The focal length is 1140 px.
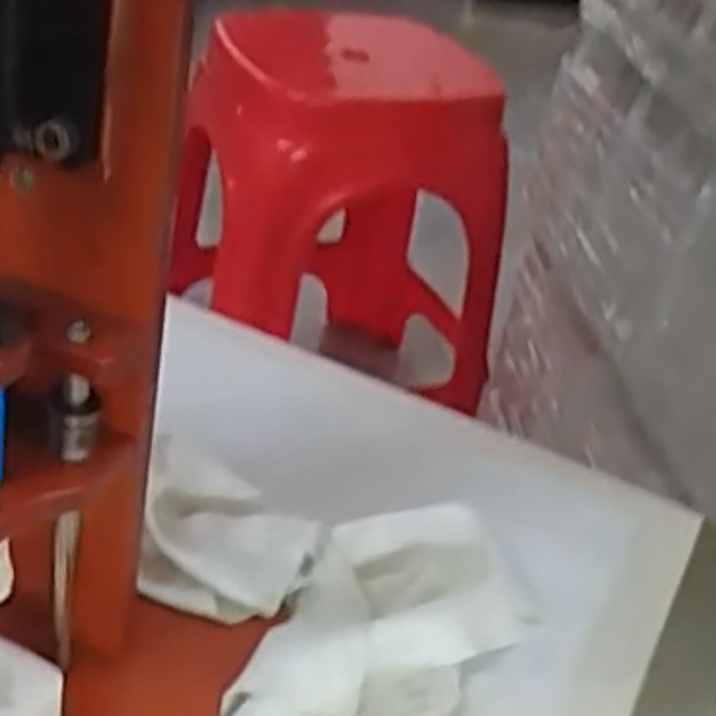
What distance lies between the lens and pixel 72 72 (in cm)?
23.7

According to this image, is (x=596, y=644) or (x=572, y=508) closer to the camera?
(x=596, y=644)

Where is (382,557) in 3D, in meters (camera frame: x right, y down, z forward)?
(0.008, 0.074, 0.426)

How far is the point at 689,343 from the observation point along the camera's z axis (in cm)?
66.0

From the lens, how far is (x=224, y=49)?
111.8 centimetres

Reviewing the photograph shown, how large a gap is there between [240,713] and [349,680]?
0.133ft

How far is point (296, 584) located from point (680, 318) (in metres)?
0.352

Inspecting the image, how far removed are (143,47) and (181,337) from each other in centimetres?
30.1

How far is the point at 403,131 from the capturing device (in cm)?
108.9

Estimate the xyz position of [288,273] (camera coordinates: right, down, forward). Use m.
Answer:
(-0.077, -0.094, 1.256)

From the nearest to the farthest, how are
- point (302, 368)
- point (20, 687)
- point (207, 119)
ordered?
point (20, 687) < point (302, 368) < point (207, 119)

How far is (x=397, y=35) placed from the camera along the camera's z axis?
1290mm

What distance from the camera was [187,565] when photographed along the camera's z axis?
15.43 inches

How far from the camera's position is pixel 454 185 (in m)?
1.186

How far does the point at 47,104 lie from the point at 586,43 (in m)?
0.640

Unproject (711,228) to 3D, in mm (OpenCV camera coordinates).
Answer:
(194, -72, 650)

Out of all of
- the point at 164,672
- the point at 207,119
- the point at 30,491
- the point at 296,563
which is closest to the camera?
the point at 30,491

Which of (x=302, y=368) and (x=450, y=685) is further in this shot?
(x=302, y=368)

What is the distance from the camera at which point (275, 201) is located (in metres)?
1.168

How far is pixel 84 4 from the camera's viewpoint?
0.782ft

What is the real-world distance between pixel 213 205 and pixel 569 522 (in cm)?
100.7

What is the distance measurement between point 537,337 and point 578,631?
55.7 centimetres

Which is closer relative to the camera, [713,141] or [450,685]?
[450,685]
